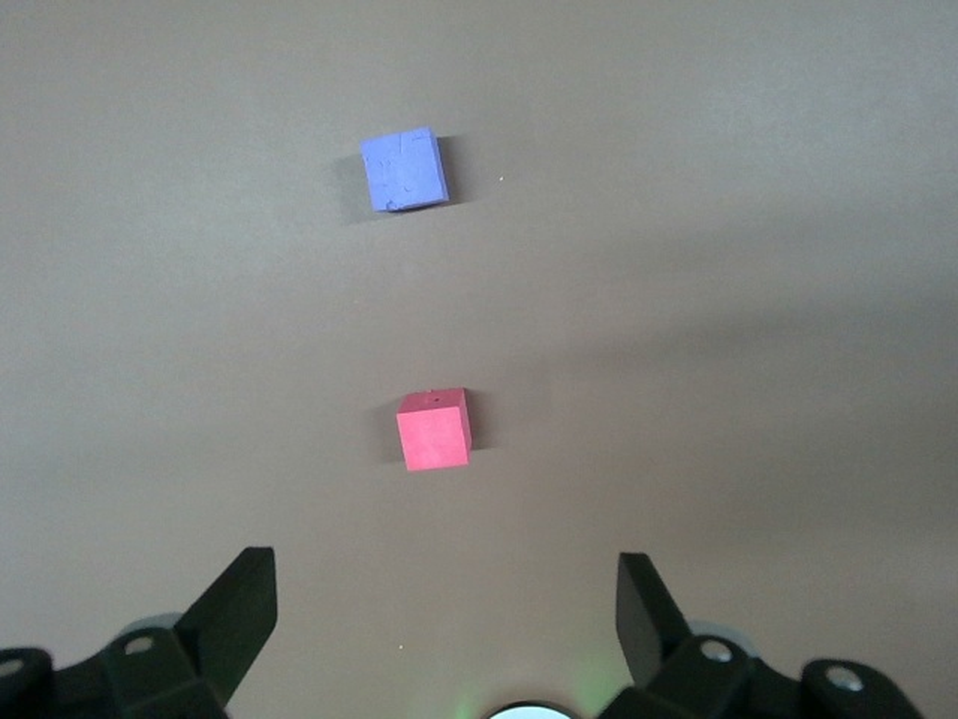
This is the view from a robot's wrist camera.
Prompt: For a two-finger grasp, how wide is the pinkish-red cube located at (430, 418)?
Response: approximately 2.6 inches

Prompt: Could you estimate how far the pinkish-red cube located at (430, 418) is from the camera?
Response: approximately 21.4 inches

